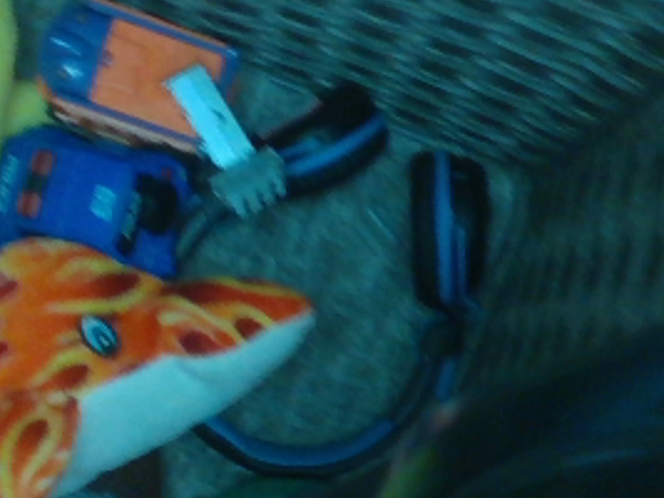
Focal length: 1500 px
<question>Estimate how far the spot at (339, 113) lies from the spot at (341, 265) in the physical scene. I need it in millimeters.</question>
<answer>approximately 57 millimeters</answer>
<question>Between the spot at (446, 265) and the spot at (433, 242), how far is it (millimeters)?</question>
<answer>approximately 9 millimeters</answer>
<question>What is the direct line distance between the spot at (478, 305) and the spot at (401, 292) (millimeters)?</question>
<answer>approximately 30 millimeters</answer>
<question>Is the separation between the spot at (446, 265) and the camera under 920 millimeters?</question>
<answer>yes</answer>
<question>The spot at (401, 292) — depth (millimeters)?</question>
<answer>approximately 553 millimeters</answer>
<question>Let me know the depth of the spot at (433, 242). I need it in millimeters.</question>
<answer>approximately 534 millimeters</answer>
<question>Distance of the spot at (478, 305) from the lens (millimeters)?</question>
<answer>approximately 540 millimeters</answer>
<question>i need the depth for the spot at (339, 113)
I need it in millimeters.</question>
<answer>approximately 533 millimeters</answer>
